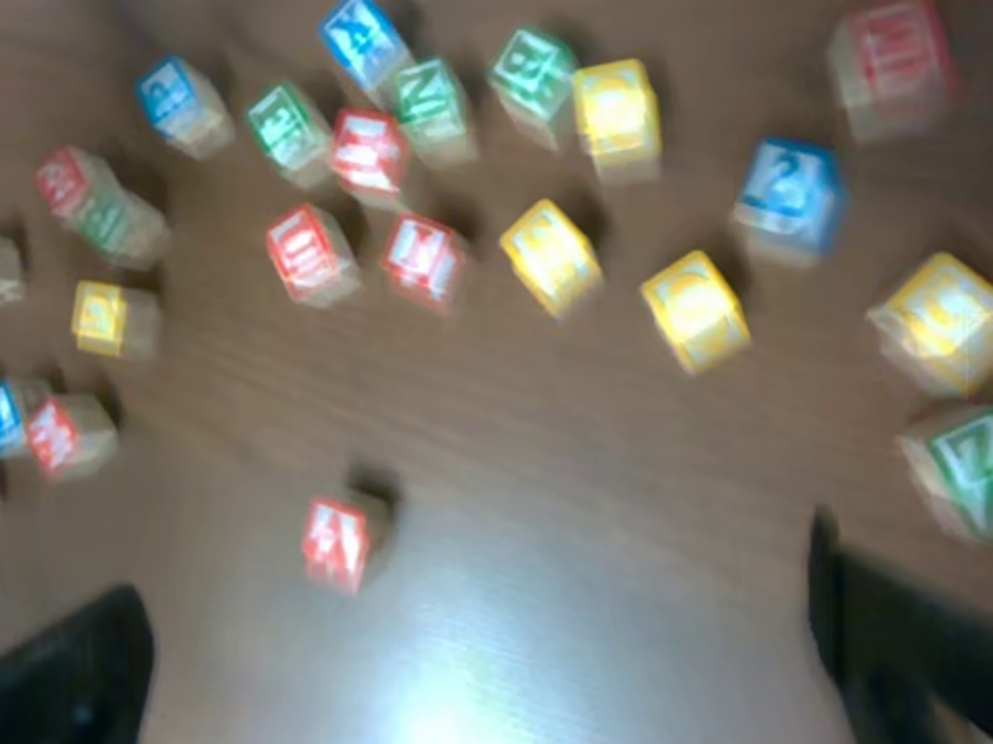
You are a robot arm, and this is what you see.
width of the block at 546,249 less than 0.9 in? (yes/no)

No

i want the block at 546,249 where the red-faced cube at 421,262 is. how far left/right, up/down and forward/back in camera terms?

Left: 2.3 in, down: 0.1 in, forward: 0.6 in

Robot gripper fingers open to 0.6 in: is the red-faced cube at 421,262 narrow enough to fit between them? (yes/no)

No

